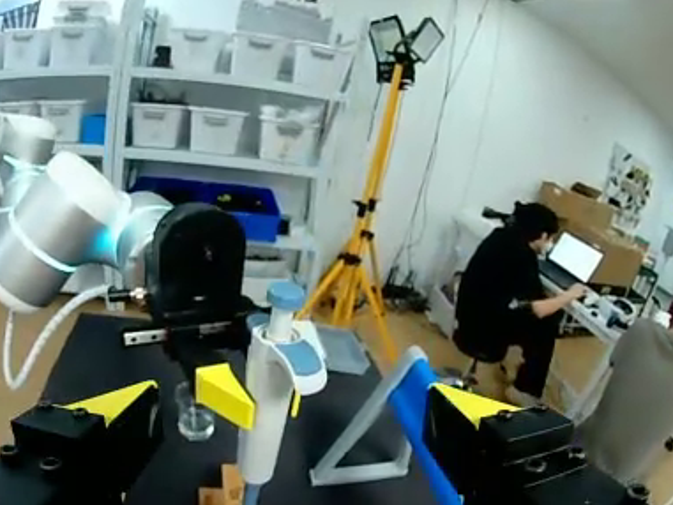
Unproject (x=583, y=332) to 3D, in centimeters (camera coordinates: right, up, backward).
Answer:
(243.1, -75.4, -299.3)

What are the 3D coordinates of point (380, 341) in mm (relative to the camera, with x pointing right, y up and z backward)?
(288, -566, -2332)

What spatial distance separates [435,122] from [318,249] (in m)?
1.297

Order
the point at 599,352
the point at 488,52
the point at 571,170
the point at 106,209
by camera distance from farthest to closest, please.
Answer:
the point at 571,170 > the point at 599,352 > the point at 488,52 > the point at 106,209

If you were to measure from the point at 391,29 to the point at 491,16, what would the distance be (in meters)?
1.287

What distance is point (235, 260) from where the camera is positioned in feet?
0.883

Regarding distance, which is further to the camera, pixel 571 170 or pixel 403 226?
pixel 571 170

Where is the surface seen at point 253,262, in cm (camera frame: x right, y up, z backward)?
(-51.4, -5.9, -228.0)

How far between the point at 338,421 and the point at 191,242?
1.706 feet

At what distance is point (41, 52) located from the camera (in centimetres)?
130.0

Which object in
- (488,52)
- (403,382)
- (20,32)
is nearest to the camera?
(403,382)

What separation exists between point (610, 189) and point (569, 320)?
5.867 feet

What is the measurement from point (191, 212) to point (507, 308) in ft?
5.749

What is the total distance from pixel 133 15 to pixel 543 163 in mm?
3300

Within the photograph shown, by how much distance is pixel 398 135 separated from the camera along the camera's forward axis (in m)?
2.500

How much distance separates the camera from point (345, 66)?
1.754m

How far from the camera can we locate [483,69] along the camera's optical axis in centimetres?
248.5

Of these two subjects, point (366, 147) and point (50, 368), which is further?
point (366, 147)

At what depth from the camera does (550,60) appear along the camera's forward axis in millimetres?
2586

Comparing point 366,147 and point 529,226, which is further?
point 366,147

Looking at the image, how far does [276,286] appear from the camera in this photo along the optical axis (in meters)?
0.175

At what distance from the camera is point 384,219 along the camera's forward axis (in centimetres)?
273.1

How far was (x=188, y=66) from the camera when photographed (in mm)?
1602
